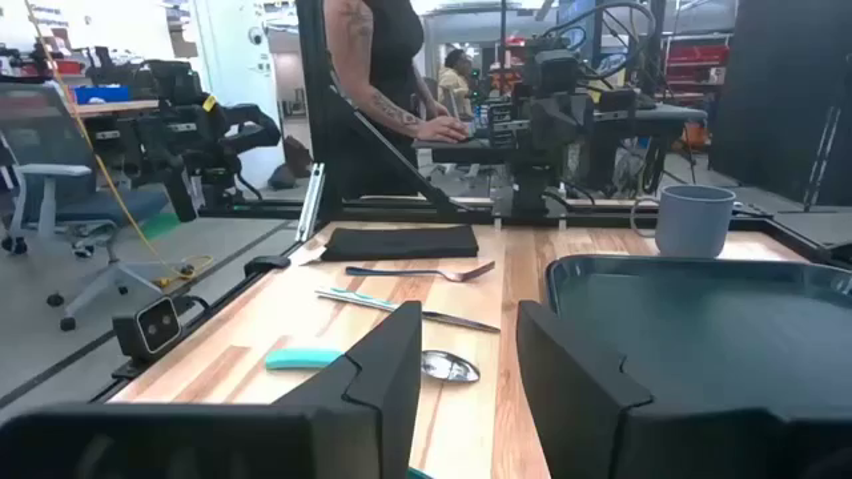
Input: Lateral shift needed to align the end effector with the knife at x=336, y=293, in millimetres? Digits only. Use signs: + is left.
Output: +119
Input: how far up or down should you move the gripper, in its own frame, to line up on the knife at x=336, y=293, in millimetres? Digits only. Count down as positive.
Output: +179
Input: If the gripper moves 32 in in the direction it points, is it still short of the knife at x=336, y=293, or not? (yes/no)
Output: no
